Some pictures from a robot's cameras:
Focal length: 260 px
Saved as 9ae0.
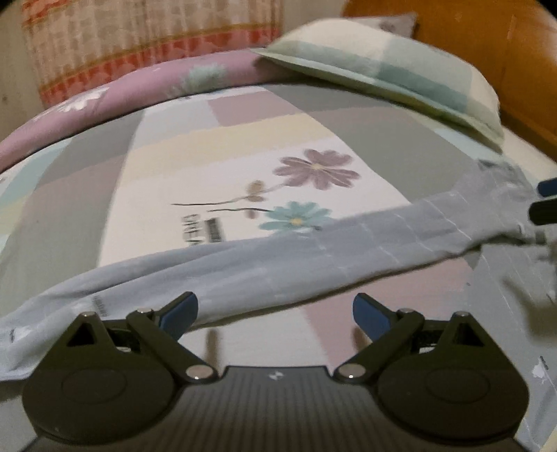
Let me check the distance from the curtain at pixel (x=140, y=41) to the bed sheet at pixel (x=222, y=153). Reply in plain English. Straight line: 205.7 cm.
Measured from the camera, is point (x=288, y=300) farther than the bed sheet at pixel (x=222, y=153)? No.
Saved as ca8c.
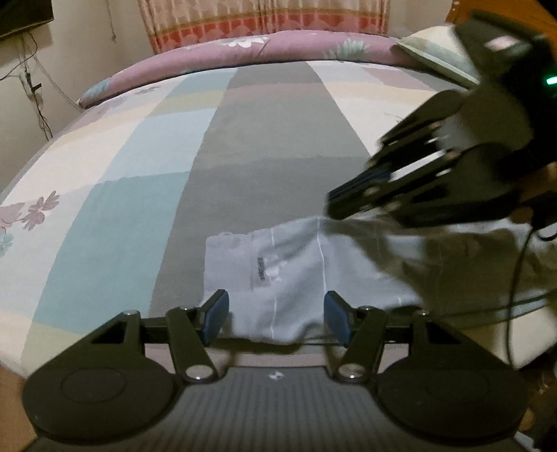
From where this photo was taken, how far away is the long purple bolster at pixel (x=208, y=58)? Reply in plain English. I'd say 75.1 cm.
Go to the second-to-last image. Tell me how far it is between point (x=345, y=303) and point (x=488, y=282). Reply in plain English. Roughly 14.7 cm.
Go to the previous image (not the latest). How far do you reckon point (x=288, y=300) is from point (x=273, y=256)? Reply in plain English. I get 4.5 cm.
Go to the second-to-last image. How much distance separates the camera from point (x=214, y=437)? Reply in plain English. Looks like 3.8 cm.
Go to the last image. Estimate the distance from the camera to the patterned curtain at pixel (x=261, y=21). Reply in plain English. Looks like 171.7 cm.
